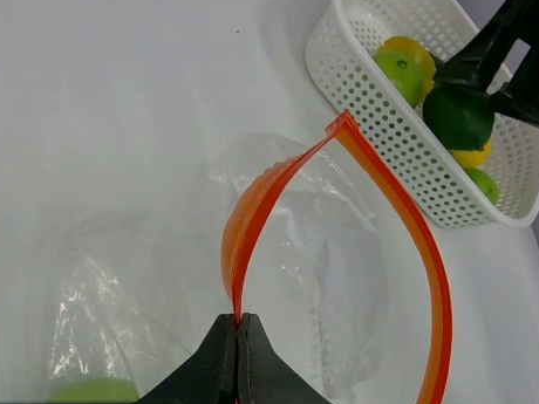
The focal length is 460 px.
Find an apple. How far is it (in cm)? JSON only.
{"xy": [398, 67], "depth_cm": 48.9}
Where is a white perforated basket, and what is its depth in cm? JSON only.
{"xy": [364, 15], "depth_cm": 60.9}
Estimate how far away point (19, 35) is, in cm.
36.8
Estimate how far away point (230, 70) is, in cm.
47.0
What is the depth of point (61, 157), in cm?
35.8
